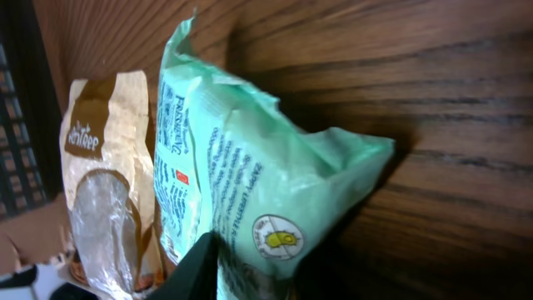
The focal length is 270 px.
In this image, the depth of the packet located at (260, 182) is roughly 66 mm.
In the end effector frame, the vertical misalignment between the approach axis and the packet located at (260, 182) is 37 mm up.
